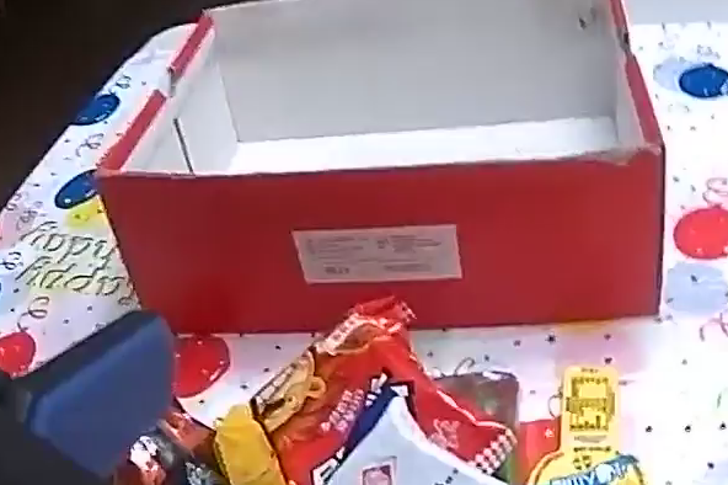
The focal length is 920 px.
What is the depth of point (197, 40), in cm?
59.2
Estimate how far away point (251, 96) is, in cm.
64.6
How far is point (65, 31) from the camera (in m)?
2.818
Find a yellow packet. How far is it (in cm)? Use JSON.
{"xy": [246, 454], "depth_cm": 35.4}
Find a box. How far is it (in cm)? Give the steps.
Position in the image: (252, 193)
Edge pixels: (97, 181), (661, 142)
Size in the image = √((661 − 97)² + (181 − 142)²) = 565 px
True size ≈ 27.8 cm
Distance from the camera = focal length × true size ÷ size in the image = 920 × 27.8 ÷ 565 = 45.3 cm
